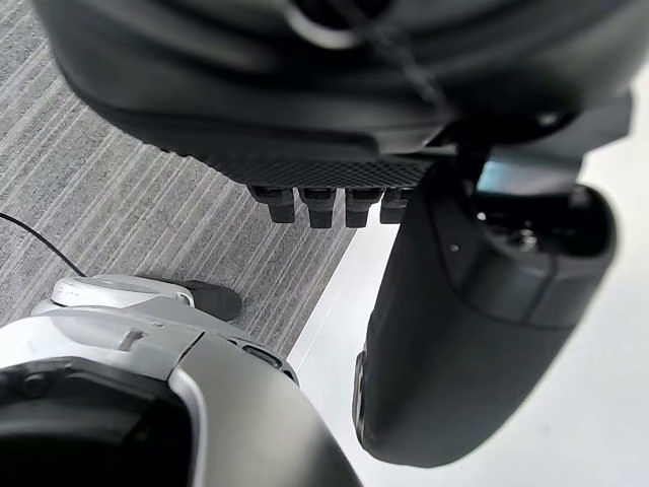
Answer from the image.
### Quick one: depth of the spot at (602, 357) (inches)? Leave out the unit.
6.8

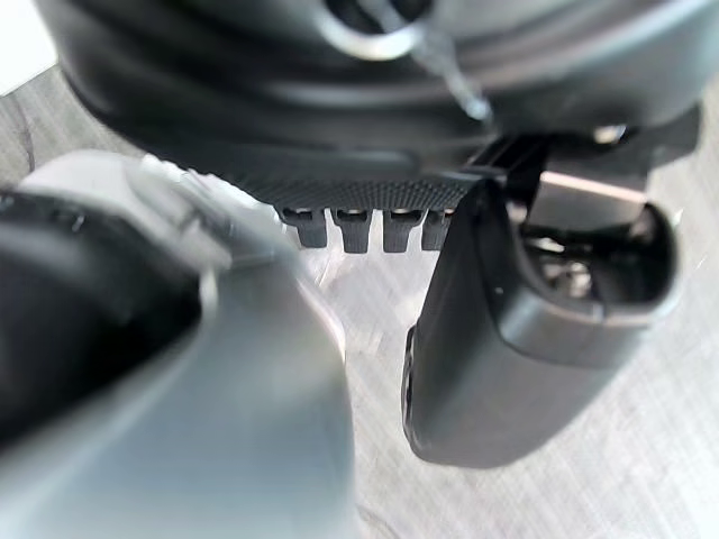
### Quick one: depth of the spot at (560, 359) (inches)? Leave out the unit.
1.9

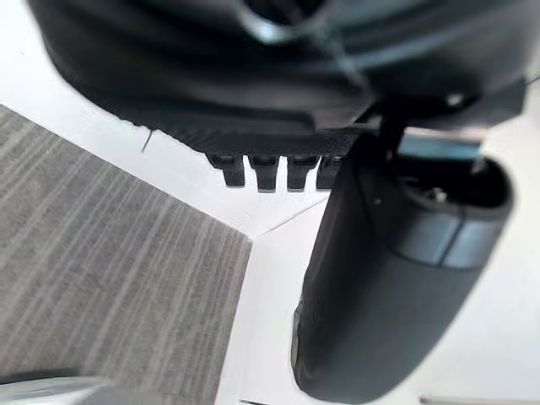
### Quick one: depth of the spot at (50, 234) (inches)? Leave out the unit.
21.0

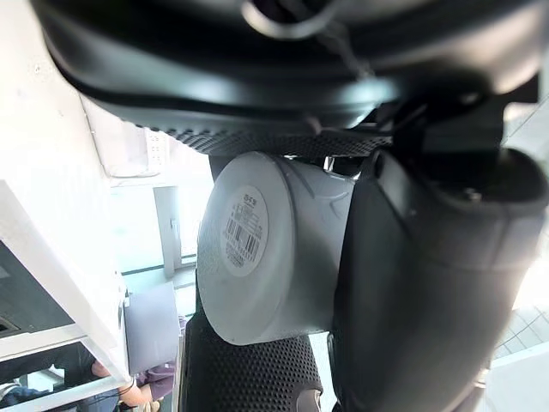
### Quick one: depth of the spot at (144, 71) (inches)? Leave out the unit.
1.8

